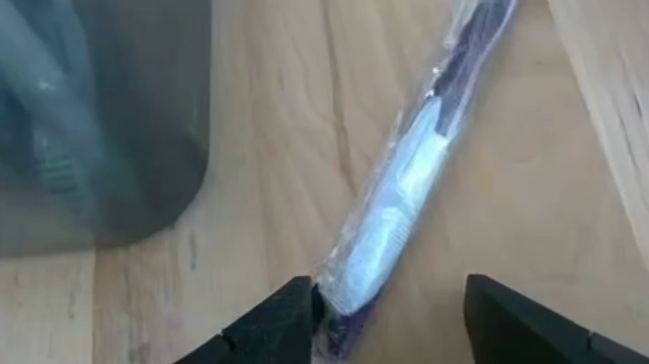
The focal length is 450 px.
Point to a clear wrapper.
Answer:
[422,166]

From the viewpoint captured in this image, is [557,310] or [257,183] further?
[257,183]

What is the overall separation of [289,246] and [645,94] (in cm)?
10.8

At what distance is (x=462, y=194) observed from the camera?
0.389 ft

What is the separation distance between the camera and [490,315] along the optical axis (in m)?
0.087

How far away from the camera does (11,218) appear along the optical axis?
12.3 centimetres

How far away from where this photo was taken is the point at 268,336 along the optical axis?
7.3 centimetres

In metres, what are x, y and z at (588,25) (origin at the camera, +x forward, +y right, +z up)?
(0.135, 0.079, 0.047)

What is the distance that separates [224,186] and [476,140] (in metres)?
0.071

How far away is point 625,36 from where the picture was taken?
132mm

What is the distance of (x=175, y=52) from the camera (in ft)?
0.469

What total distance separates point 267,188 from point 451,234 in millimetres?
51

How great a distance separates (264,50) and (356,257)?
0.073 metres

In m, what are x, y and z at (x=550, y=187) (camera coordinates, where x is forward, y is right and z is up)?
(0.117, 0.060, -0.002)

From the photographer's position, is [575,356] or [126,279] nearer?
[575,356]

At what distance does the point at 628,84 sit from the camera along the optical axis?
0.126 m

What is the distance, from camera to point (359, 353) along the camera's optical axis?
106 mm

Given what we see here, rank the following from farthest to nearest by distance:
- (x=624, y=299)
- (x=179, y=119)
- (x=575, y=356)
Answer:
(x=179, y=119) → (x=624, y=299) → (x=575, y=356)
